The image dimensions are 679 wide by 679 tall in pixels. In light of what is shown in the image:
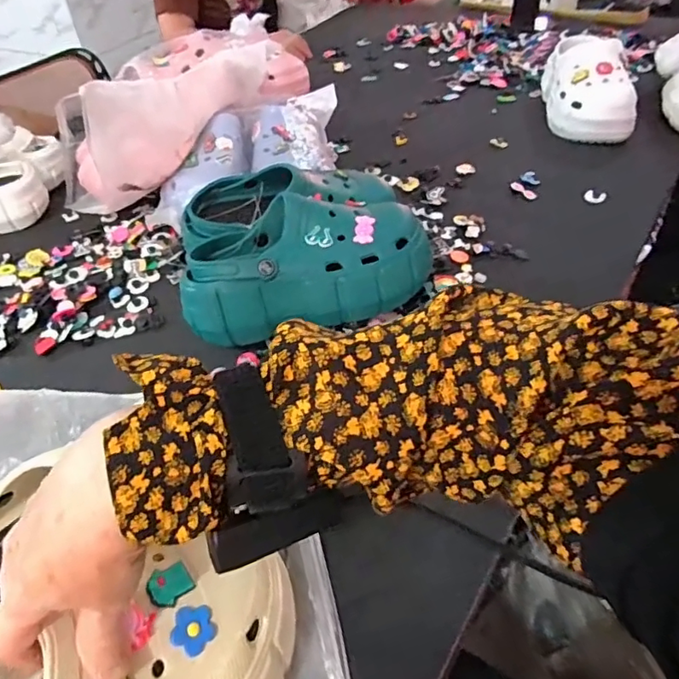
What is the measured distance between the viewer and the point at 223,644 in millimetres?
301

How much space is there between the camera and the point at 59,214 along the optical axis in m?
0.800

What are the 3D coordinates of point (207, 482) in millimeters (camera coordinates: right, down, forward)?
(-53, 57, 212)

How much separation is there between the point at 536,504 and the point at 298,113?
68.7cm

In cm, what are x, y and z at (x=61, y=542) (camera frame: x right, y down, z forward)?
(-11.6, 8.4, 21.5)

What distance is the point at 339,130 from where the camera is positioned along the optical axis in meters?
0.960

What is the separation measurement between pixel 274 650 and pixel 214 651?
0.124 ft

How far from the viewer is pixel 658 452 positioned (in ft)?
0.673

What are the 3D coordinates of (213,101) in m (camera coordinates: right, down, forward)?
(-0.180, -0.338, 0.730)

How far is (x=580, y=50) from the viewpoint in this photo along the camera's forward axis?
2.971ft

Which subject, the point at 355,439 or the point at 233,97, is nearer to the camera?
the point at 355,439

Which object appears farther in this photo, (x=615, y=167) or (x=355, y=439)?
(x=615, y=167)

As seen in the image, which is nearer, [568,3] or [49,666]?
[49,666]

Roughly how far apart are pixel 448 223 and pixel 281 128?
26.8cm

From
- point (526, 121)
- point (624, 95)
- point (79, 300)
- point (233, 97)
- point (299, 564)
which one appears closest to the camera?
point (299, 564)

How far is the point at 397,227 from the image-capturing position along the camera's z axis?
0.564m

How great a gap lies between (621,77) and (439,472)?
867 millimetres

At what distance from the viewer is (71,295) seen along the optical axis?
63.1cm

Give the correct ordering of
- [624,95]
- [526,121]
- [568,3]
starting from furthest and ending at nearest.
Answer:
[568,3]
[526,121]
[624,95]

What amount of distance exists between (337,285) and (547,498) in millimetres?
324

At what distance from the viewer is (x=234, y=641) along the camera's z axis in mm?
304

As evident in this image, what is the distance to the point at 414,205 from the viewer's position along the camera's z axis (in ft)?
2.525

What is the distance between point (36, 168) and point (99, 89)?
0.320 metres
